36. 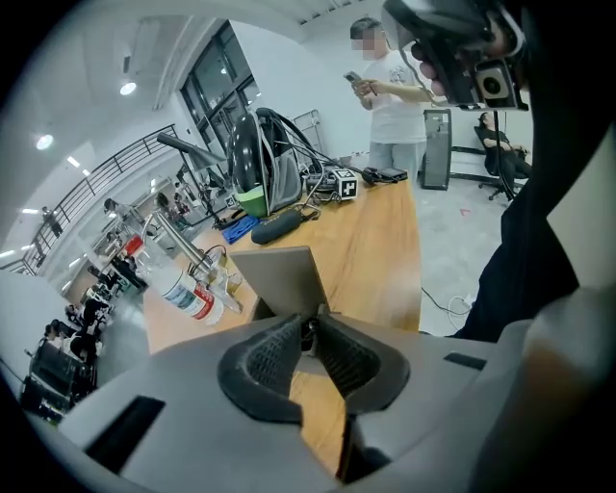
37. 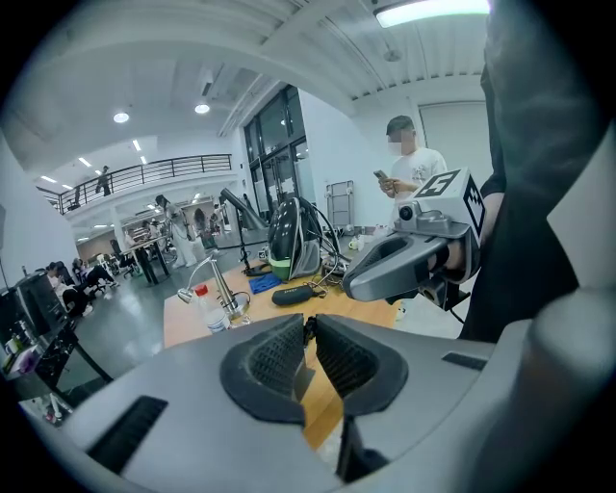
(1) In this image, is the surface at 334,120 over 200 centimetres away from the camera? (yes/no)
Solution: yes
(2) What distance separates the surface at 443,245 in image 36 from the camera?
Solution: roughly 101.3 centimetres
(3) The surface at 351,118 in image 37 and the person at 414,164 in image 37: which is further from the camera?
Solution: the surface at 351,118 in image 37
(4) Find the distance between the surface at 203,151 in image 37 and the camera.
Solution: roughly 425.7 centimetres
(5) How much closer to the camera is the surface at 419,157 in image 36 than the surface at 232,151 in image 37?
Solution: 436.8 centimetres
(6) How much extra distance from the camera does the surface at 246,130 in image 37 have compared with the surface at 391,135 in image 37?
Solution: roughly 397.1 centimetres
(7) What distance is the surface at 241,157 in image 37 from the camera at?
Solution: roughly 493.0 centimetres
